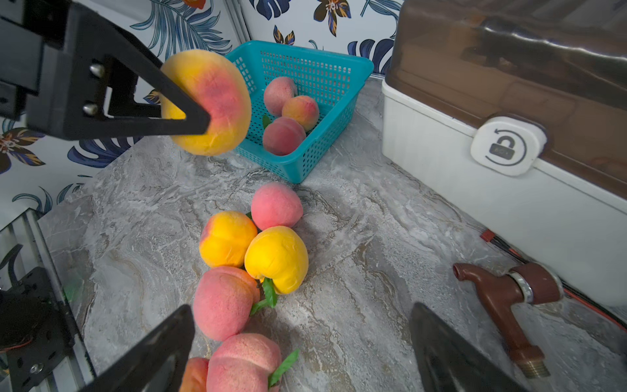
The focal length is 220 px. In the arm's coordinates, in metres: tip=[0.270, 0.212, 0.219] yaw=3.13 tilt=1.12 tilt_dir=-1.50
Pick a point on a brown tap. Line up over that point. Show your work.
Brown tap: at (530, 283)
Going straight down, the gripper lands at: (333, 351)
Error right in the picture ≈ 0.211 m
Error up in the picture ≈ 0.053 m
Picture right, in the arm's axes = (cos(yaw), sin(yaw)) = (cos(3.13), sin(3.13)) = (-1.000, 0.012)
Picture up, in the arm's axes = (-sin(yaw), cos(yaw)) = (-0.012, -1.000)
Move = error right · picture right + error up · picture up = 0.211 · (-1.000, 0.012) + 0.053 · (-0.012, -1.000) = (-0.212, -0.050) m
New position = tip + move = (0.270, 0.212) + (-0.212, -0.050) = (0.058, 0.162) m
Distance to move = √((-0.212)² + (-0.050)²) = 0.218 m
Lined up before moving (within 0.02 m)? 0.218 ≥ 0.02, so no
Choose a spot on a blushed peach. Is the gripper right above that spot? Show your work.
Blushed peach: at (201, 71)
Going straight down, the gripper lands at: (333, 351)
Error right in the picture ≈ -0.070 m
Error up in the picture ≈ 0.141 m
Picture right, in the arm's axes = (cos(yaw), sin(yaw)) = (cos(3.13), sin(3.13)) = (-1.000, 0.012)
Picture up, in the arm's axes = (-sin(yaw), cos(yaw)) = (-0.012, -1.000)
Move = error right · picture right + error up · picture up = -0.070 · (-1.000, 0.012) + 0.141 · (-0.012, -1.000) = (0.068, -0.142) m
New position = tip + move = (0.270, 0.212) + (0.068, -0.142) = (0.338, 0.070) m
Distance to move = √(0.068² + (-0.142)²) = 0.157 m
Lined up (within 0.02 m)? 0.157 ≥ 0.02, so no
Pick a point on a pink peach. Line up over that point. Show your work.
Pink peach: at (281, 90)
Going straight down, the gripper lands at: (333, 351)
Error right in the picture ≈ -0.073 m
Error up in the picture ≈ 0.415 m
Picture right, in the arm's axes = (cos(yaw), sin(yaw)) = (cos(3.13), sin(3.13)) = (-1.000, 0.012)
Picture up, in the arm's axes = (-sin(yaw), cos(yaw)) = (-0.012, -1.000)
Move = error right · picture right + error up · picture up = -0.073 · (-1.000, 0.012) + 0.415 · (-0.012, -1.000) = (0.068, -0.416) m
New position = tip + move = (0.270, 0.212) + (0.068, -0.416) = (0.338, -0.204) m
Distance to move = √(0.068² + (-0.416)²) = 0.422 m
Lined up before moving (within 0.02 m)? 0.422 ≥ 0.02, so no
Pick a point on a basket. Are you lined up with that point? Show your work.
Basket: at (329, 76)
Going straight down, the gripper lands at: (333, 351)
Error right in the picture ≈ 0.028 m
Error up in the picture ≈ 0.431 m
Picture right, in the arm's axes = (cos(yaw), sin(yaw)) = (cos(3.13), sin(3.13)) = (-1.000, 0.012)
Picture up, in the arm's axes = (-sin(yaw), cos(yaw)) = (-0.012, -1.000)
Move = error right · picture right + error up · picture up = 0.028 · (-1.000, 0.012) + 0.431 · (-0.012, -1.000) = (-0.033, -0.431) m
New position = tip + move = (0.270, 0.212) + (-0.033, -0.431) = (0.237, -0.219) m
Distance to move = √((-0.033)² + (-0.431)²) = 0.432 m
Lined up (within 0.02 m)? 0.432 ≥ 0.02, so no
